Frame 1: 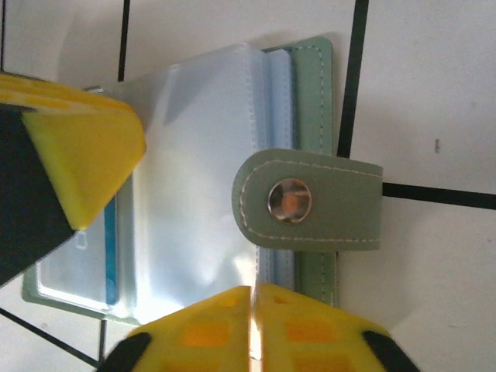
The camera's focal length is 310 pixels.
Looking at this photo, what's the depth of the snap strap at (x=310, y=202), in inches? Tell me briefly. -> It's 2.8 inches away.
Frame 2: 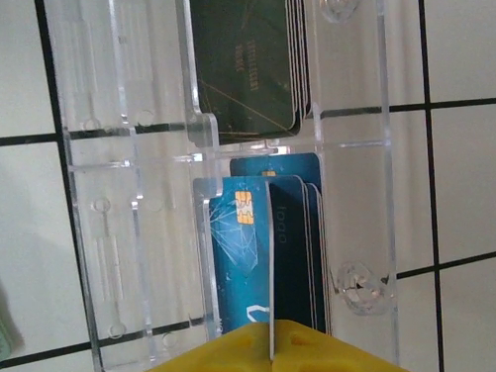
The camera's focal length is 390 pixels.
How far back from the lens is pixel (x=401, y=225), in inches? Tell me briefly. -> Pixel (x=401, y=225) sits about 9.0 inches away.
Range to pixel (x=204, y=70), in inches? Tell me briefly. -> Depth: 5.2 inches.
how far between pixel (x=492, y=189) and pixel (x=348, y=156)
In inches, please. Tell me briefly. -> Close to 4.2 inches.
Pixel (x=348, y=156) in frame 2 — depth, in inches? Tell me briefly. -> The depth is 8.6 inches.
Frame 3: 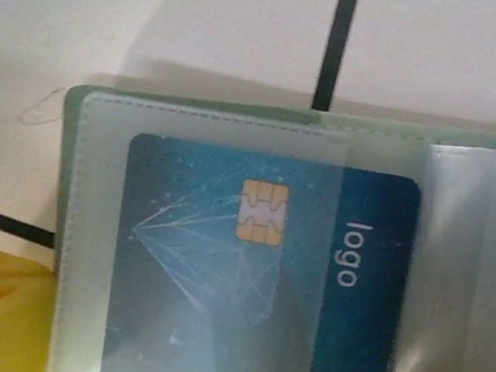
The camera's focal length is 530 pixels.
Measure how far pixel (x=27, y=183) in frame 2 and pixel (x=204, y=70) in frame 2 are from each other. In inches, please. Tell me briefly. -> Around 4.0 inches, point to point.
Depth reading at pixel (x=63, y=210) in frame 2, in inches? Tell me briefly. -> That's 7.1 inches.
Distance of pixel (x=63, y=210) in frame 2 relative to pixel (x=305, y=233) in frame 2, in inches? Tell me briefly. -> 4.8 inches or so.
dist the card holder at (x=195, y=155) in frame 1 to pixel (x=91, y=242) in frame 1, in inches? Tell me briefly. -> It's about 2.5 inches.
